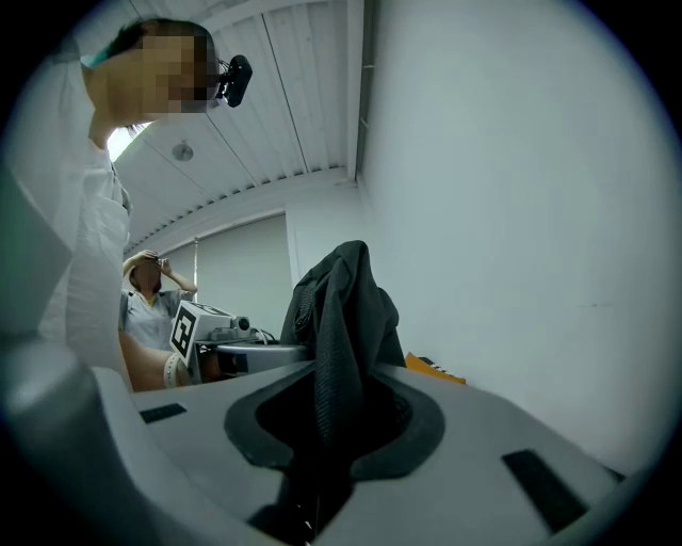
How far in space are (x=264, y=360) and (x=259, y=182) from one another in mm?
2423

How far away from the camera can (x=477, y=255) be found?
0.47 m

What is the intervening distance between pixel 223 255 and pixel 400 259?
2332 millimetres

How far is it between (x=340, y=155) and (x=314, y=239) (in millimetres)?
1116

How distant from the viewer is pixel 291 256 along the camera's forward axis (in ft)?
6.00

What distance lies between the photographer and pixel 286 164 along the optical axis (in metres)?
1.71

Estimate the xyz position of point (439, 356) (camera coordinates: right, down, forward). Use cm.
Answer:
(54.9, 46.8, 76.0)

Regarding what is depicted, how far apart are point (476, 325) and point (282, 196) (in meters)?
2.30

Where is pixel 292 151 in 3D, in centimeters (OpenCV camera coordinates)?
(-56.2, -139.3, 154.9)

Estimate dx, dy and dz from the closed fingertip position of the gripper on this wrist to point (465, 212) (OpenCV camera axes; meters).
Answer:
(0.474, -0.281, 0.392)

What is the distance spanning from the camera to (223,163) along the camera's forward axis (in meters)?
1.39

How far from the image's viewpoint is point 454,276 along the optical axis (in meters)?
0.62

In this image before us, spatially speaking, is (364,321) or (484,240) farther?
(484,240)

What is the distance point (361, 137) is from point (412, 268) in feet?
5.06

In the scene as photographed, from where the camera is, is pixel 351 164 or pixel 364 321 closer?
pixel 364 321

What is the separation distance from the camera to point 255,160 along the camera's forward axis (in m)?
1.52

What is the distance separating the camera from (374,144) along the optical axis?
4.081 feet

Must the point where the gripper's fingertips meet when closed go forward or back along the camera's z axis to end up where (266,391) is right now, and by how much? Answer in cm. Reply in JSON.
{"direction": "back", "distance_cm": 4.6}

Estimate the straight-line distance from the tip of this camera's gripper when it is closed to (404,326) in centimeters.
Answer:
134.9

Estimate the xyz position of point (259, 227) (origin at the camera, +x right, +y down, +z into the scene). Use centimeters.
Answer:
(-113.8, -63.2, 204.8)

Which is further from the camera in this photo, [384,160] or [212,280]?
[212,280]

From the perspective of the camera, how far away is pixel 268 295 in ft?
6.28

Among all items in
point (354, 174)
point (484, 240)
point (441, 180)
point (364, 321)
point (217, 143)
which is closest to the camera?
point (364, 321)

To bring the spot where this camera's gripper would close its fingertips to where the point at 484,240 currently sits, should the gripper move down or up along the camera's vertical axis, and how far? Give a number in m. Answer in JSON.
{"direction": "up", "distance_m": 0.163}

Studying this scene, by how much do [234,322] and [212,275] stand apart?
2503 millimetres

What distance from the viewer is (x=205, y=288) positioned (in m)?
1.98

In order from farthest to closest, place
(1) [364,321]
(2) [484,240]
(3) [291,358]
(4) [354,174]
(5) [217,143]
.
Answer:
1. (4) [354,174]
2. (5) [217,143]
3. (2) [484,240]
4. (3) [291,358]
5. (1) [364,321]
